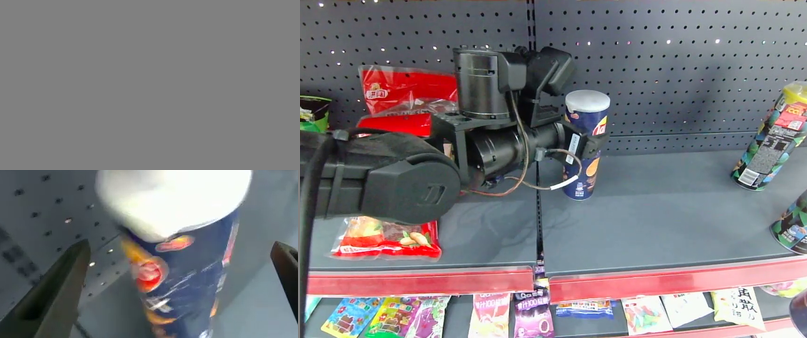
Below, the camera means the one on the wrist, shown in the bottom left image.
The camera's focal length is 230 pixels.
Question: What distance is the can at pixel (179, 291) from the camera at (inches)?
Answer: 6 in

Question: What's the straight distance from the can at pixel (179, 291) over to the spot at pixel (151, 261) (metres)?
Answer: 0.03 m

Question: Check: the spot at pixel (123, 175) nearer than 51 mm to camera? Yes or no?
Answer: no

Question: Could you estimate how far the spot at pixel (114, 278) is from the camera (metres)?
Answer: 0.33 m

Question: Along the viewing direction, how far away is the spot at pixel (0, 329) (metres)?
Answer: 0.08 m

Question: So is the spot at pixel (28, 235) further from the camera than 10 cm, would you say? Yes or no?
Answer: yes

